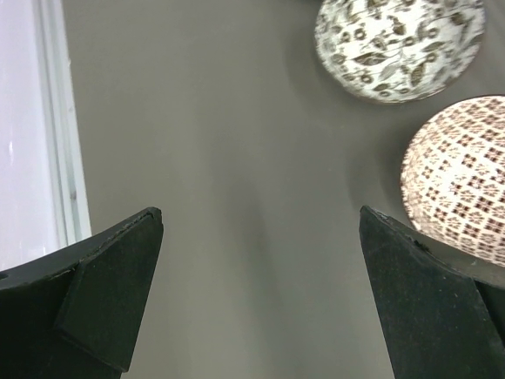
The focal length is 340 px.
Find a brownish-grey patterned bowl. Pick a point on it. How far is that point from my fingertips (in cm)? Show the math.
Where the fingertips would meet: pixel (259, 215), depth ≈ 14.9 cm
Brownish-grey patterned bowl: pixel (400, 30), depth ≈ 29.1 cm
Ahead = object depth - fingertip depth = 29.1 - 14.9 = 14.2 cm
Right of the fingertips ≈ 12.3 cm
Down from the fingertips ≈ -14.0 cm
Total distance = √(ahead² + right² + down²) = √(14.2² + 12.3² + (-14.0)²) = 23.4 cm
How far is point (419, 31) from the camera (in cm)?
28.6
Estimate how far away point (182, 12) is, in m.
0.359
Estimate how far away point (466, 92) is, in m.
0.280
